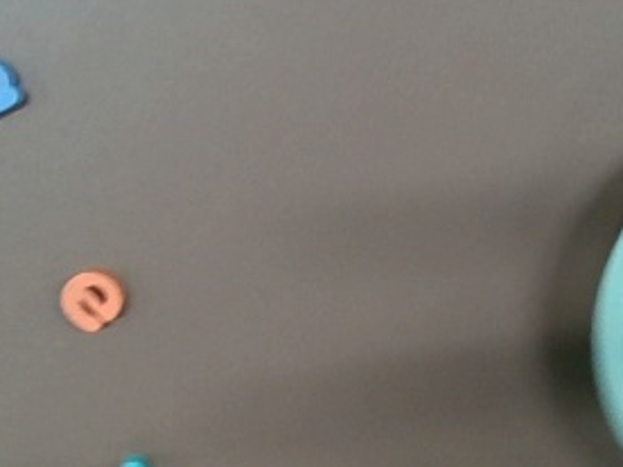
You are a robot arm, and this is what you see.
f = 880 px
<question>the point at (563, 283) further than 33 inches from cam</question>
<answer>No.</answer>
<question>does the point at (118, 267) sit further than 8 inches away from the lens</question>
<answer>Yes.</answer>
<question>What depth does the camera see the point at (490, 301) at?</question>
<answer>~15.6 inches.</answer>
